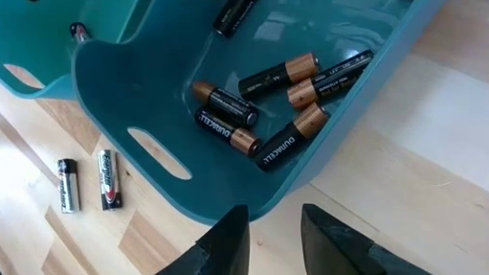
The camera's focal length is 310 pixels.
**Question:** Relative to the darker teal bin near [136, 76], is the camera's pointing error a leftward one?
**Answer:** no

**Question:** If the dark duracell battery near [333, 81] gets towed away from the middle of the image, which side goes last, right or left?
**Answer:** left

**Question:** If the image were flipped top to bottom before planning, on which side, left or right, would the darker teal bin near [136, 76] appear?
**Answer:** left

